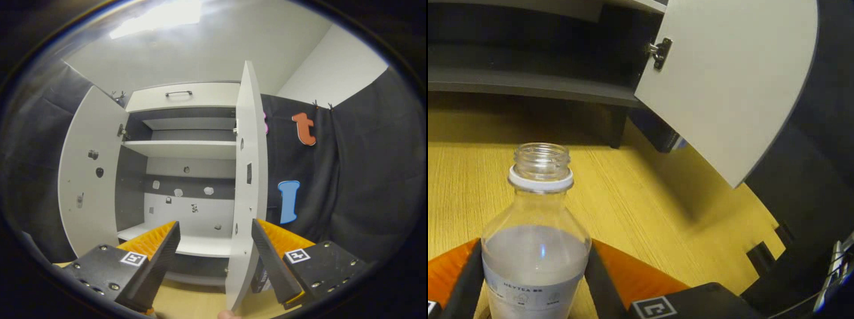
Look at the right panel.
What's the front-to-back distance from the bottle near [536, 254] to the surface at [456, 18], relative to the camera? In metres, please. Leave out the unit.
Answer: 0.215
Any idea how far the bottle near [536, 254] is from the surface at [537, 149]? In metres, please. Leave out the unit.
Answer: 0.059
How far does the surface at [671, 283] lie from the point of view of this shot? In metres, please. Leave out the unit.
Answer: 0.110
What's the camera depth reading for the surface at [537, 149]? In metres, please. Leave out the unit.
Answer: 0.108
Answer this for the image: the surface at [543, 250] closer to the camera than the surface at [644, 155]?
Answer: yes
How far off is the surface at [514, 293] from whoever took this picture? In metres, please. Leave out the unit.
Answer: 0.091
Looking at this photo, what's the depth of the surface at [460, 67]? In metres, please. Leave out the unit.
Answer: 0.248
